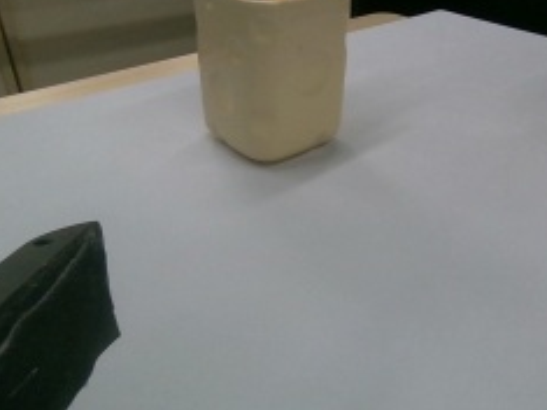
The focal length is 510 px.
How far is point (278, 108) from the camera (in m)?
0.317
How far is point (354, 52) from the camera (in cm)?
54.9
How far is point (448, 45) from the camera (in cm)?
57.8
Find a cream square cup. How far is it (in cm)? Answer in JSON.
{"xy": [271, 40], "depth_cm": 29.2}
